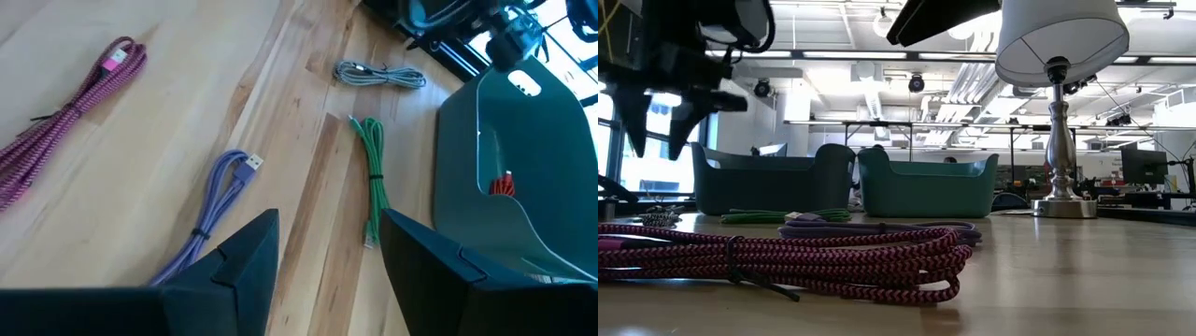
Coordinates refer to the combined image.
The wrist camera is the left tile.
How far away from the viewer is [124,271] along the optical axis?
8.58 inches

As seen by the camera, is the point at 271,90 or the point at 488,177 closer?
the point at 271,90

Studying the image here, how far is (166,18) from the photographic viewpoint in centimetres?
29.2

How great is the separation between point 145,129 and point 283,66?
0.17 metres

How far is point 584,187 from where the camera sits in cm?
40.1

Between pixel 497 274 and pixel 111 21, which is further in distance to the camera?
pixel 111 21

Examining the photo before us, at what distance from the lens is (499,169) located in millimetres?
494

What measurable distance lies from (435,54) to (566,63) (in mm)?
3837

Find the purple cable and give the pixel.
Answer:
(215, 202)

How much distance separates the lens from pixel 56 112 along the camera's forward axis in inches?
8.63

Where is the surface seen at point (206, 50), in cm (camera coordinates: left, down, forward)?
(9.8, -12.0, 30.4)

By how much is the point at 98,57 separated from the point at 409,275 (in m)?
0.28

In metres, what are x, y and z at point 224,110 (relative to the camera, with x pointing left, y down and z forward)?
(0.078, -0.057, 0.293)

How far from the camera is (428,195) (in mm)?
400

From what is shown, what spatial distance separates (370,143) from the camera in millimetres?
360

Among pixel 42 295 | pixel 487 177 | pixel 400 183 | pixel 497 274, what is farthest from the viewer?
pixel 487 177

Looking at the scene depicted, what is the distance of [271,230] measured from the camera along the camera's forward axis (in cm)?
8.6

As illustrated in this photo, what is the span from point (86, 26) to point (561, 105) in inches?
23.49
